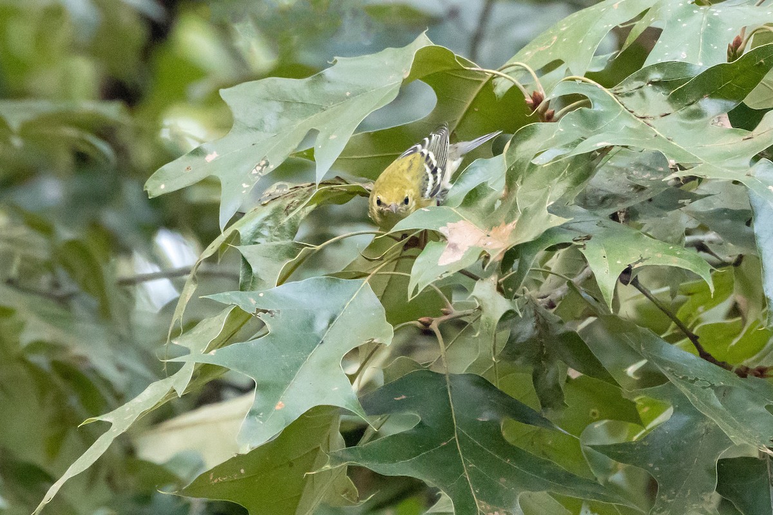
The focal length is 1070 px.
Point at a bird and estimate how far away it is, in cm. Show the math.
Position in the image: (419, 177)
Edge pixels: (371, 217), (501, 131)
Size in pixels = sqrt((501 - 371)^2 + (217 - 131)^2) = 156 px
Physical size: about 10.0 cm
Depth = focal length * physical size / size in pixels = 1070 * 10.0 / 156 = 68.6 cm
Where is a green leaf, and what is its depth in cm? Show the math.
Position in the image: (289, 123)
Edge pixels: (150, 194), (428, 44)
Size in pixels = sqrt((428 - 150)^2 + (194 - 44)^2) = 316 px
Physical size: about 15.7 cm
Depth = focal length * physical size / size in pixels = 1070 * 15.7 / 316 = 53.2 cm
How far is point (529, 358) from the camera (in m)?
0.492
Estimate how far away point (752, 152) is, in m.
0.445
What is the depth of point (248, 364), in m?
0.447
